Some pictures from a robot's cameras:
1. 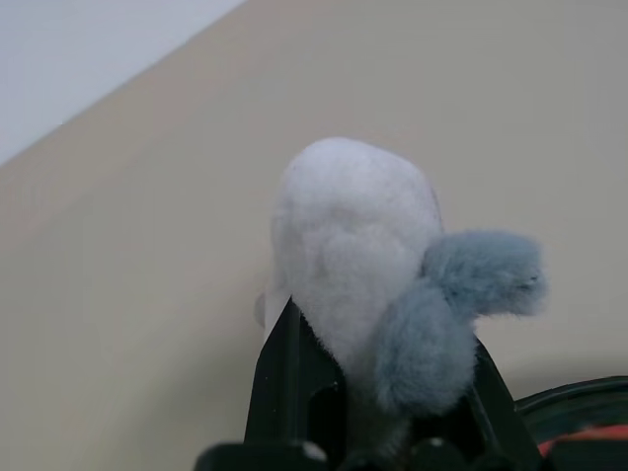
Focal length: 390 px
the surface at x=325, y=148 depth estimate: 8 centimeters.
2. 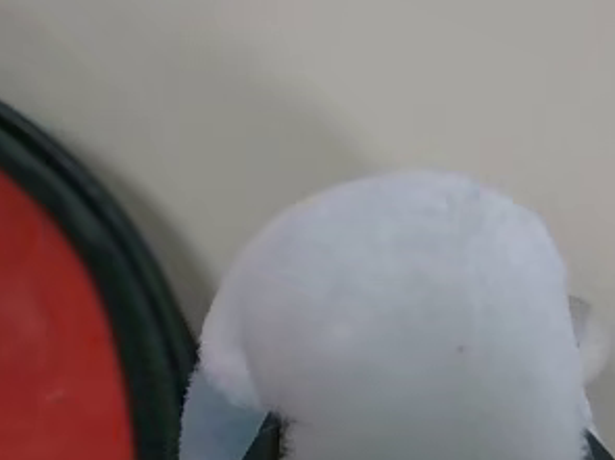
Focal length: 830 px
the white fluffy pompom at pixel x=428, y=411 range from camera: 6 centimeters.
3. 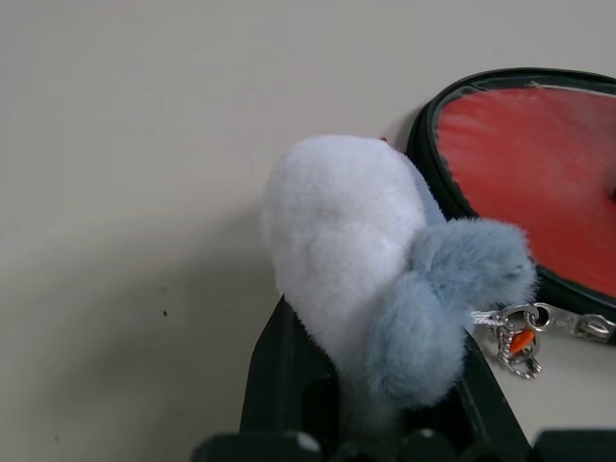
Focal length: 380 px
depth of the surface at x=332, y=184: 7 centimeters.
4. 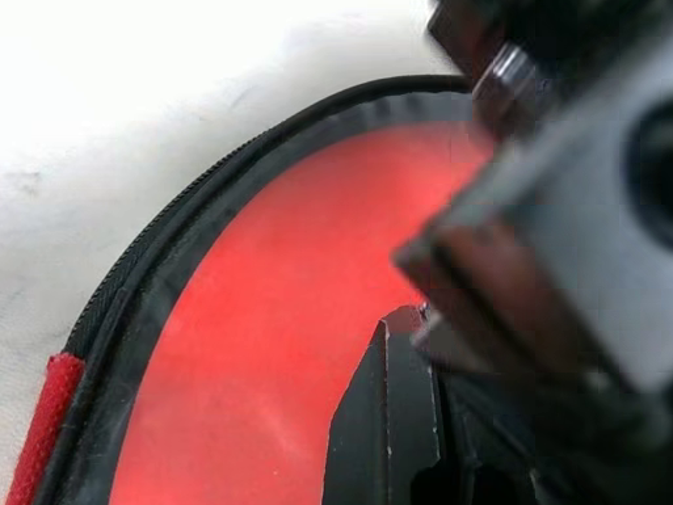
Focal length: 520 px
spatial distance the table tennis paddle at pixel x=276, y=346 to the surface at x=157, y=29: 13 centimeters.
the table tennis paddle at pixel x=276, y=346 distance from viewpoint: 11 centimeters.
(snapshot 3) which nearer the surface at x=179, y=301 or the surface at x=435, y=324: The surface at x=435, y=324.
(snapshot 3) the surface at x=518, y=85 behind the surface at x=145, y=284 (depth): 8 centimeters.
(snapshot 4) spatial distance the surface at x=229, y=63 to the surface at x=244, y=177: 7 centimeters.
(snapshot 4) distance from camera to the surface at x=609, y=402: 6 centimeters.
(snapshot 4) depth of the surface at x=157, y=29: 18 centimeters.
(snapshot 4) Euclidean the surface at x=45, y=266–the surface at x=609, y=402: 12 centimeters.
